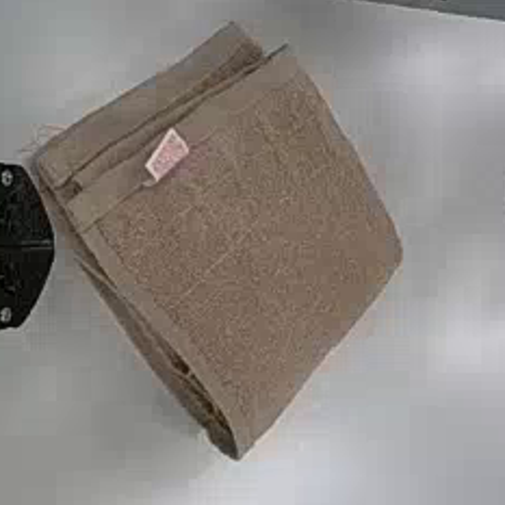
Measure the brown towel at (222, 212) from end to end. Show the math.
Actual size ≈ 20.0 cm
Edge pixels: (138, 87), (320, 359)
Size in pixels = √((320 − 138)² + (359 − 87)²) = 327 px
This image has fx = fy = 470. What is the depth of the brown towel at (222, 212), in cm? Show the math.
Distance = focal length × actual size / size in pixels = 470 × 20.0 / 327 = 28.7 cm
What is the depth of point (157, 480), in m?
0.261
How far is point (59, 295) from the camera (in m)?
0.235
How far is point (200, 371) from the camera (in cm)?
24.9
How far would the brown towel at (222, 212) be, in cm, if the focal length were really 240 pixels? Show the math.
Distance = focal length × actual size / size in pixels = 240 × 20.0 / 327 = 14.7 cm
